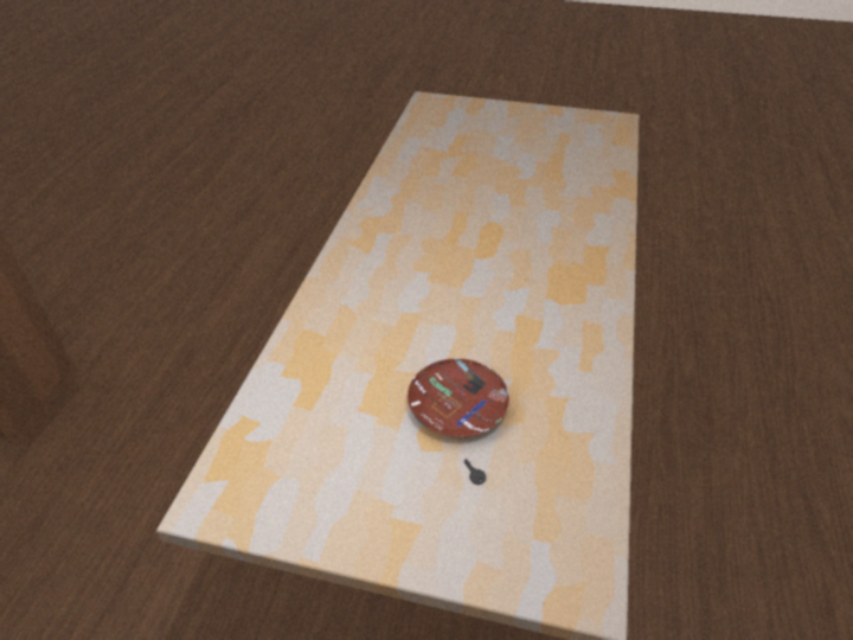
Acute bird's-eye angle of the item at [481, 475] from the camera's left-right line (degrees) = 52
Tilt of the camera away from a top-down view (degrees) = 47
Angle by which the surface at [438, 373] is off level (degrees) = 31
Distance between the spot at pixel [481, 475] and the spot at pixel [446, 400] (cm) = 14.7
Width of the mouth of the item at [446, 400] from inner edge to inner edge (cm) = 15.2
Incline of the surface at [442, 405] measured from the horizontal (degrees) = 0
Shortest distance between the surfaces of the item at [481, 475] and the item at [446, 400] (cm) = 3.1
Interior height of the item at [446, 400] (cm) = 1.9
